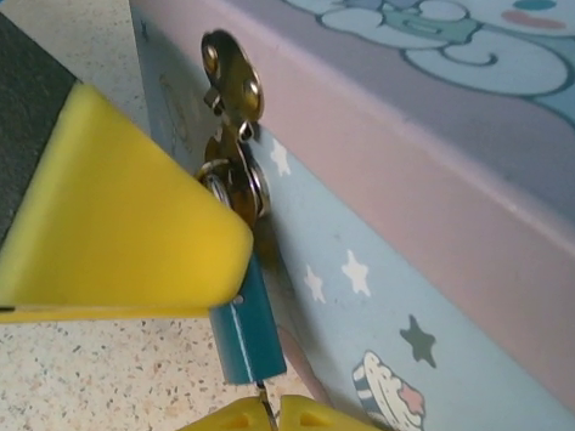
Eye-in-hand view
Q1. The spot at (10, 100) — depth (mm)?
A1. 66 mm

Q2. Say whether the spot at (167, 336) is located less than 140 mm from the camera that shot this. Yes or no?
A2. no

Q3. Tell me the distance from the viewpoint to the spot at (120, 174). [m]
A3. 0.070 m

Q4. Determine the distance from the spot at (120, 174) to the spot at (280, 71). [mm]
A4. 27 mm

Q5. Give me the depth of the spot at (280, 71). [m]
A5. 0.063 m

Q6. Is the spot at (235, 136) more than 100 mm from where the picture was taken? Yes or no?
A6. no

